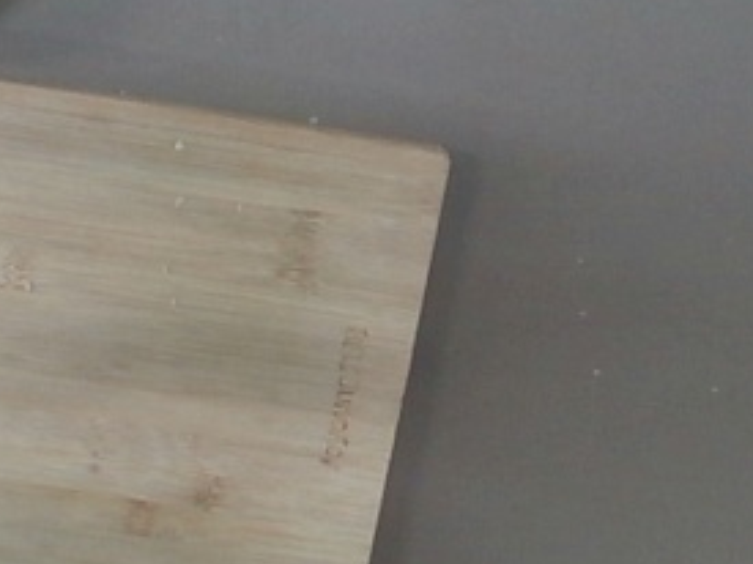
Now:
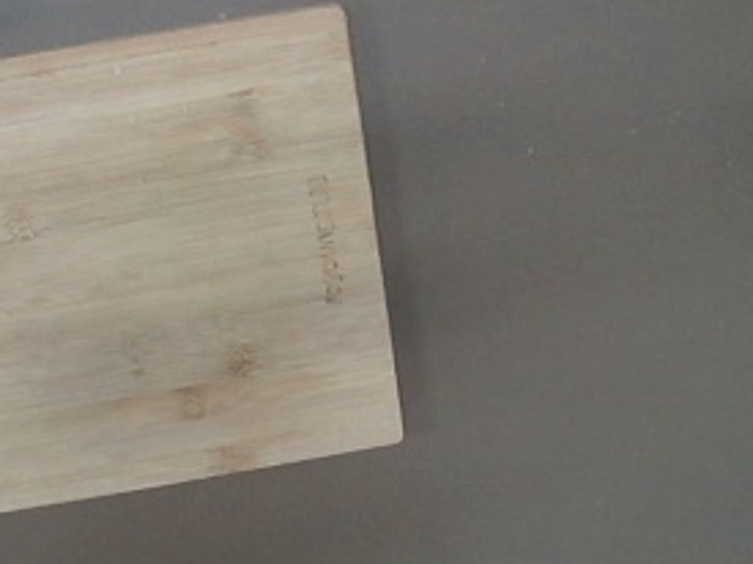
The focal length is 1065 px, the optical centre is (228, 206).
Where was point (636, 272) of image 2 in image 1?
[665, 539]
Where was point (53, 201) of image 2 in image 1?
[62, 258]
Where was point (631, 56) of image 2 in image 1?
[743, 310]
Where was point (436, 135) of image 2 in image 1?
[501, 324]
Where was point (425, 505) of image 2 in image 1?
out of view
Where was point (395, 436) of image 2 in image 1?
out of view
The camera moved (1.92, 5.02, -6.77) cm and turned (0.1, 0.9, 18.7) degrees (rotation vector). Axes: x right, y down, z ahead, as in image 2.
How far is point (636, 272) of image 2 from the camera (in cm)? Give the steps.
Match in image 1: (665, 539)
Lens distortion: small
Without the rotation = (665, 539) rotated by (-0.1, -0.9, -18.7) degrees = (729, 385)
Shift in y = 385 - 272 = 113 px
Pixels from centre = 385 - 206 = 179 px
Depth = (focal length * move down - pixels from centre * move ahead) / shift = (1065 * 5.02 - 179 * (-6.77)) / 113 = (5346.3 - (-1211.83)) / 113 = 6558.13 / 113 = 58.0 cm
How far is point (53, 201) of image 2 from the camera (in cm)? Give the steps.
Match in image 1: (62, 258)
Lens distortion: small
Without the rotation = (62, 258) rotated by (-0.1, -0.9, -18.7) degrees = (71, 313)
Shift in y = 313 - 201 = 112 px
Pixels from centre = 313 - 206 = 107 px
Depth = (focal length * move down - pixels from centre * move ahead) / shift = (1065 * 5.02 - 107 * (-6.77)) / 112 = (5346.3 - (-724.39)) / 112 = 6070.69 / 112 = 54.2 cm
